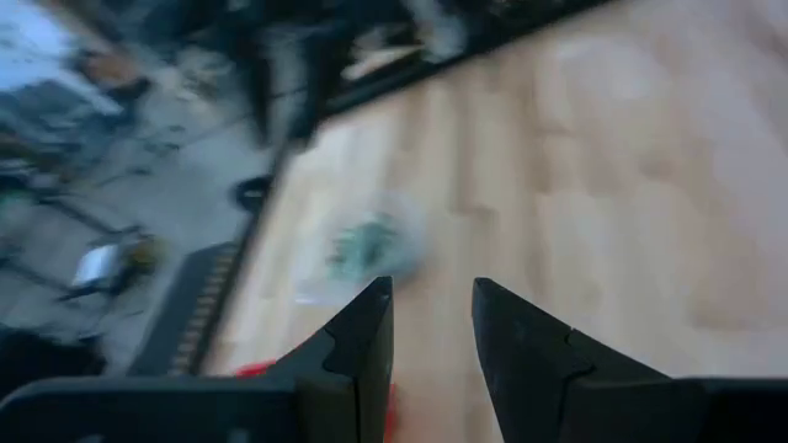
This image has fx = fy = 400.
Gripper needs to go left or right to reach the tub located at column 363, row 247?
Going by the photo, left.
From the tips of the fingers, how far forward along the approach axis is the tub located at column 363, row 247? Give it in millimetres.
281 millimetres in the pointing direction.
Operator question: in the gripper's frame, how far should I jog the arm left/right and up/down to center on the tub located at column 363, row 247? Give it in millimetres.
Go 46 millimetres left and 105 millimetres down.
